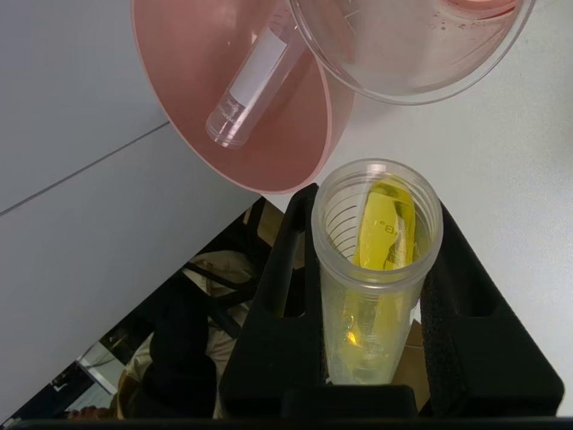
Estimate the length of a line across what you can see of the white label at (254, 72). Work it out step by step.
Real span ≈ 4.8 cm
Edge pixels: (238, 102), (276, 36)
Apparent span = √((276 − 238)² + (102 − 36)²) = 76 px
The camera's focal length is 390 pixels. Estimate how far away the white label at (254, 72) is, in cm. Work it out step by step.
Depth = focal length × real span ÷ apparent span = 390 × 4.8 ÷ 76 = 24.6 cm
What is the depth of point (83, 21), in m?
0.274
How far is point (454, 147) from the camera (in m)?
0.255
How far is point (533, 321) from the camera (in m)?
0.304
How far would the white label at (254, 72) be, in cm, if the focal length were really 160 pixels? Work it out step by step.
Depth = focal length × real span ÷ apparent span = 160 × 4.8 ÷ 76 = 10.1 cm
